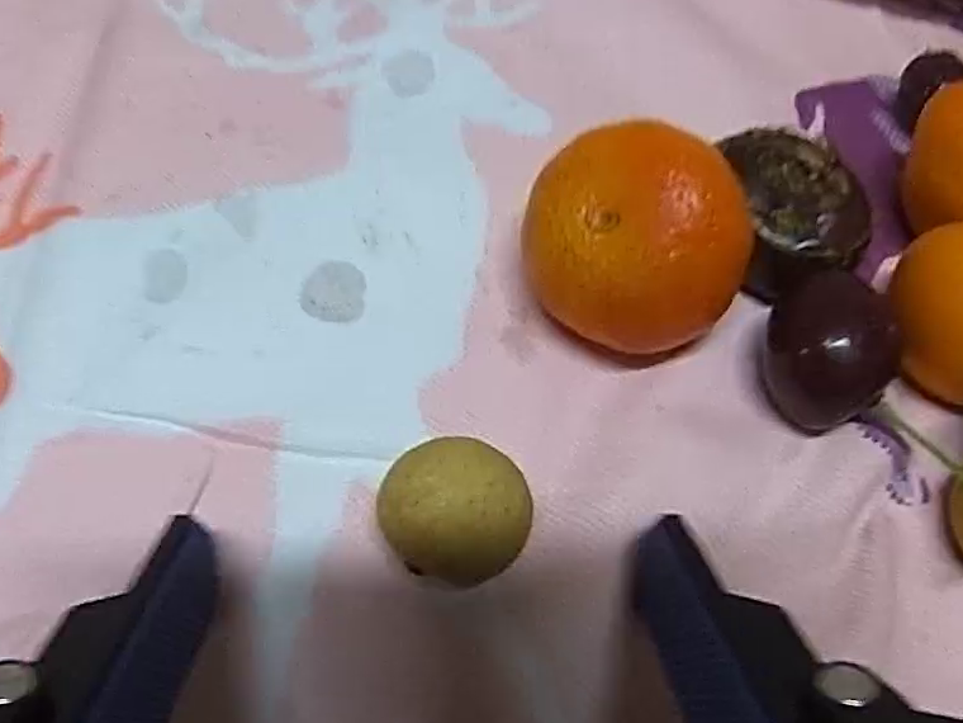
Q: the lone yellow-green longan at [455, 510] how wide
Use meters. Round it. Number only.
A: 0.02
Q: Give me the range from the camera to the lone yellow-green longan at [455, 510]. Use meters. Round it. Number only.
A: 0.11
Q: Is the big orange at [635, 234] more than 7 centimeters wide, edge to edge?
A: no
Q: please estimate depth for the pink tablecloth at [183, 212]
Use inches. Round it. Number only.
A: 6
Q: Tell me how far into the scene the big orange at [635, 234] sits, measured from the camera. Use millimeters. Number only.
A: 130
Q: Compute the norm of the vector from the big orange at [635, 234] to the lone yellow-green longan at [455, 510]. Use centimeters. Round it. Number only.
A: 6
